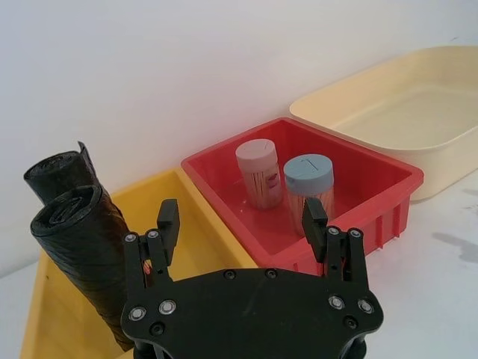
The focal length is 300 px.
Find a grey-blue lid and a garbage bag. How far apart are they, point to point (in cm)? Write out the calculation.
Grey-blue lid: pixel (308, 172), depth ≈ 28.6 cm
Garbage bag: pixel (80, 228), depth ≈ 15.9 cm
Difference across the image ≈ 15.6 cm
Depth difference = 28.6 - 15.9 = 12.7 cm
Distance = √(difference across the image² + depth difference²) = √(15.6² + 12.7²) = 20.1 cm
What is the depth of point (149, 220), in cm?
39.4
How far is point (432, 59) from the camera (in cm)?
55.4
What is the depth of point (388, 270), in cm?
26.6
